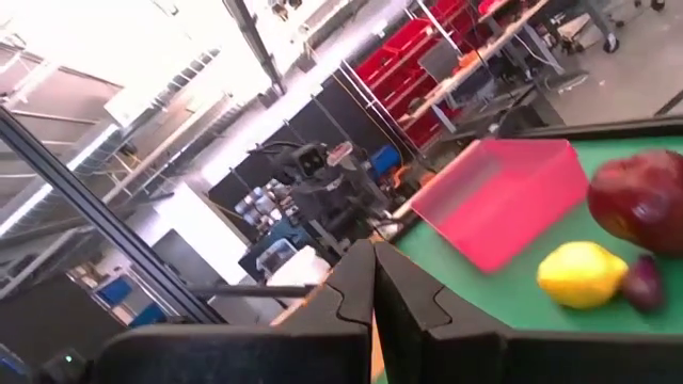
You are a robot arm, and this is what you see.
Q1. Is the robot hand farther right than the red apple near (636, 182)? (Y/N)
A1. N

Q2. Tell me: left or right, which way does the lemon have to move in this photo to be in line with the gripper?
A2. left

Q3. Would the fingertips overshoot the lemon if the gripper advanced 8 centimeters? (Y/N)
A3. N

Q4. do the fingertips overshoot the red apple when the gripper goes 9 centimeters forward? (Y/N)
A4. N

